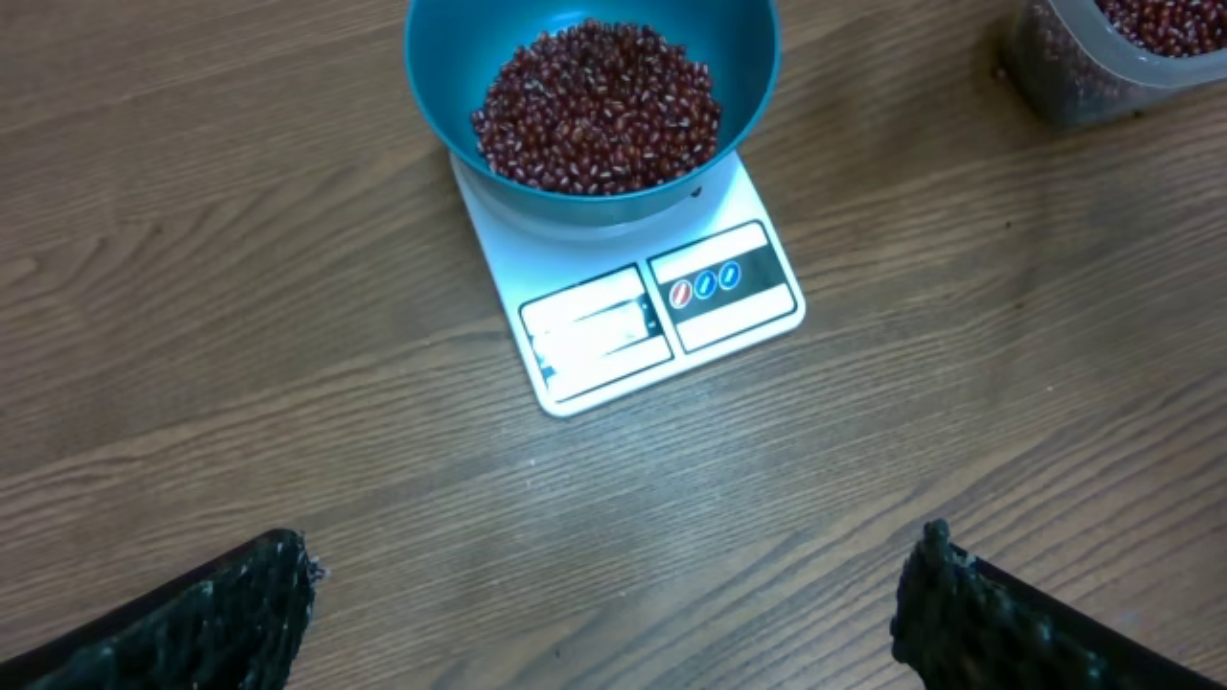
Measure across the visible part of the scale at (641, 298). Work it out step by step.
Real size ≈ 15.0 cm
Edge pixels: (499, 291), (755, 195)
Size in pixels = √((755 − 499)² + (291 − 195)²) = 273 px
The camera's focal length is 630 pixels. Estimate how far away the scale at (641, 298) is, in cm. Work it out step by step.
Depth = focal length × real size / size in pixels = 630 × 15.0 / 273 = 34.6 cm
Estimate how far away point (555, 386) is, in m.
0.32
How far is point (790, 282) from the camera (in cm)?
33.8
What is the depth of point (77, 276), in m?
0.35
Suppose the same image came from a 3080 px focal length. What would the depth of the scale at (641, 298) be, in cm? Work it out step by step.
Depth = focal length × real size / size in pixels = 3080 × 15.0 / 273 = 169.2 cm
